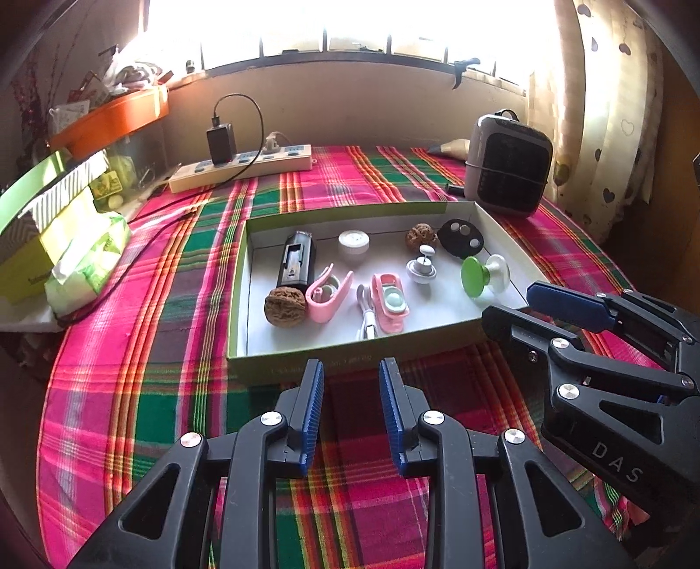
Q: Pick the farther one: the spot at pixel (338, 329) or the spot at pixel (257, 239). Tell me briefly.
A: I'd go with the spot at pixel (257, 239).
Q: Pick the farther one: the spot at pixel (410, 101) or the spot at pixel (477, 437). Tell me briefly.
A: I'd go with the spot at pixel (410, 101).
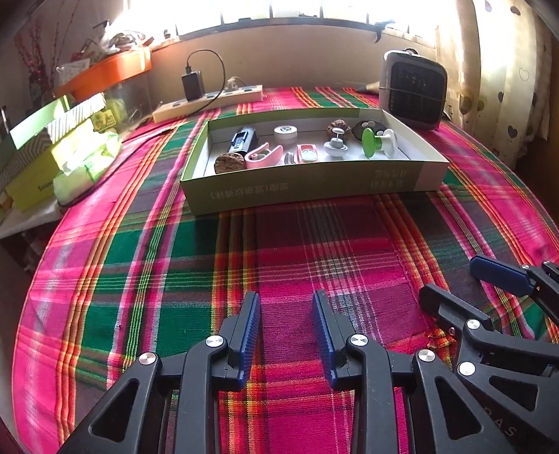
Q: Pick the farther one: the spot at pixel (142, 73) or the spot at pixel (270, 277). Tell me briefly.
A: I'd go with the spot at pixel (142, 73).
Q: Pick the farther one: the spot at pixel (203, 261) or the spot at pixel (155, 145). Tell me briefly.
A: I'd go with the spot at pixel (155, 145).
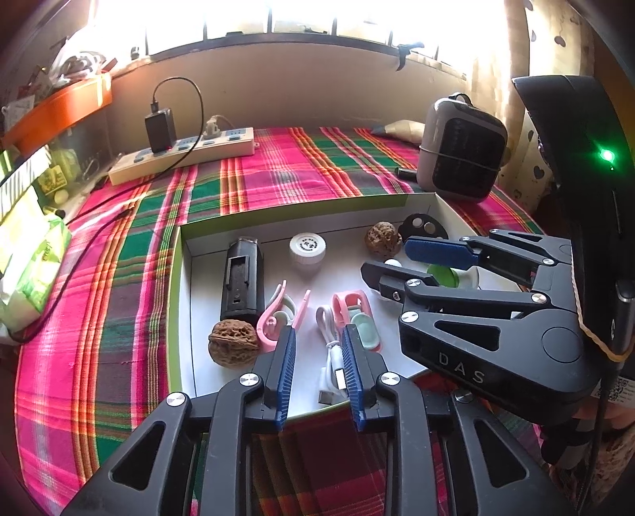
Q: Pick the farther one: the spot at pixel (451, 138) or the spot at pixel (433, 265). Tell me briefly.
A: I'd go with the spot at pixel (451, 138).
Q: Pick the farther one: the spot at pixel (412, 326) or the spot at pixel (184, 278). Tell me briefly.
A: I'd go with the spot at pixel (184, 278).
